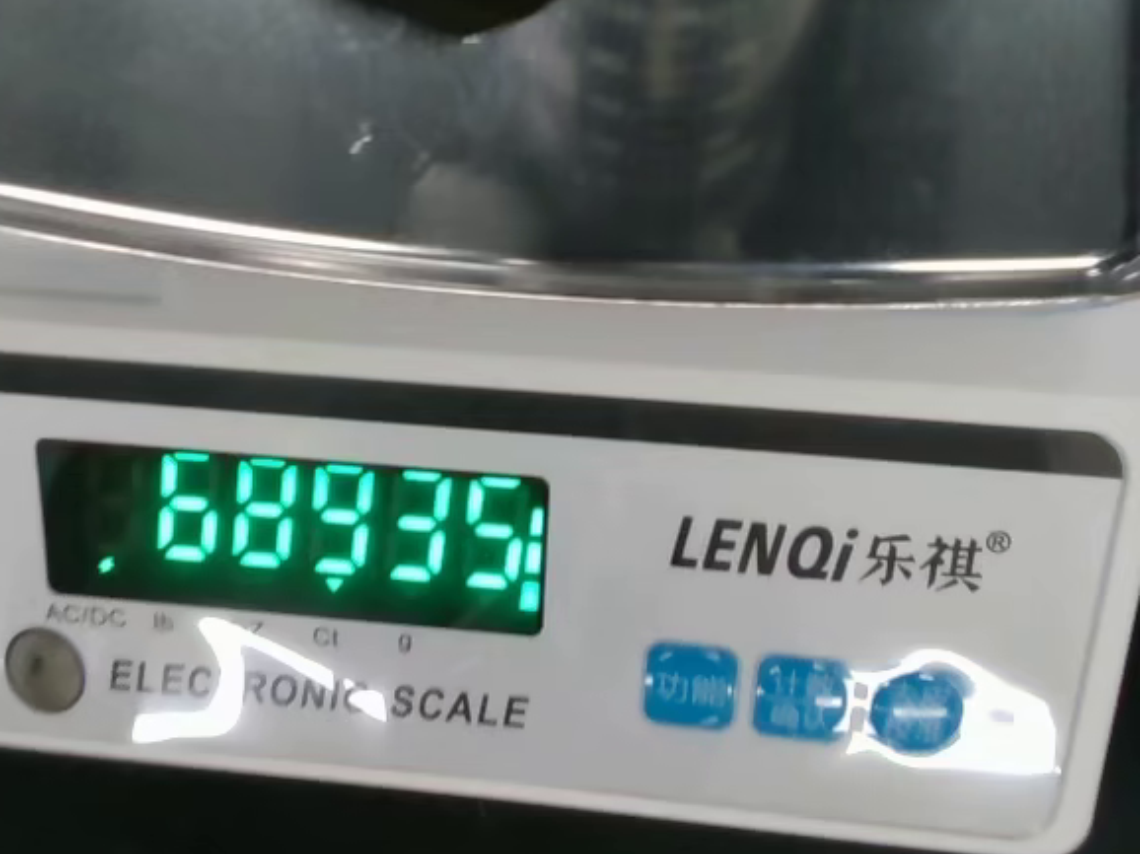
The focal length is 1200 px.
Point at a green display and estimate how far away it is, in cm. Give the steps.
Pixel: (174, 525)
Opposite edges: (44, 517), (546, 556)
Span in pixels = √((546 - 44)² + (556 - 517)²) = 504 px
Real span ≈ 7.6 cm
Distance = focal length × real span / span in pixels = 1200 × 7.6 / 504 = 18.1 cm
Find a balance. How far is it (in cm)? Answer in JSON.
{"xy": [598, 405], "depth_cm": 16.8}
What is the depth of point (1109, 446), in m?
0.16
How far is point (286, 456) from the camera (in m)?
0.18
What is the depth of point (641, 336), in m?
0.17
